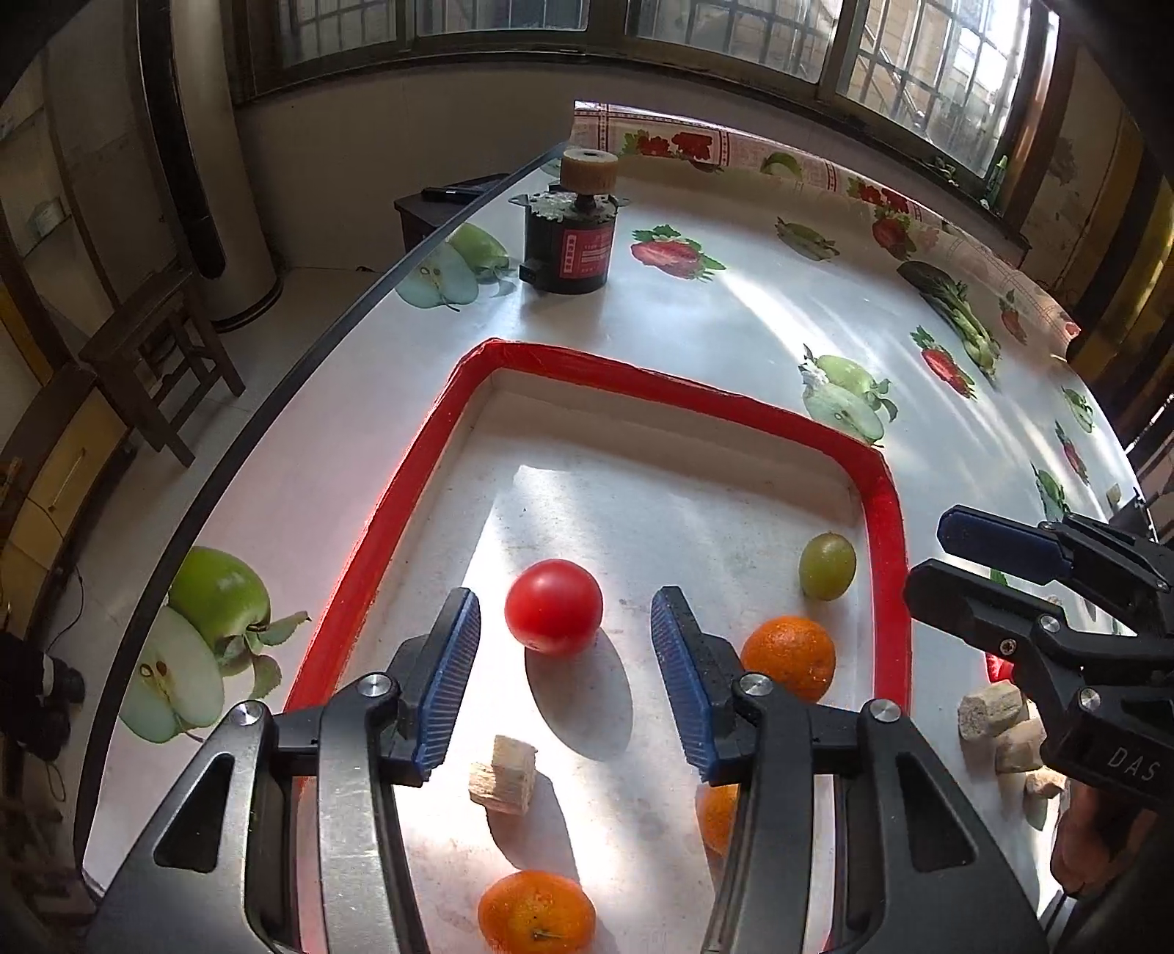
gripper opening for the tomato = 3 centimeters
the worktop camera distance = 28 centimeters
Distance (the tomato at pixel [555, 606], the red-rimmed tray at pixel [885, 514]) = 16 centimeters
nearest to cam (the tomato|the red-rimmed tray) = the tomato
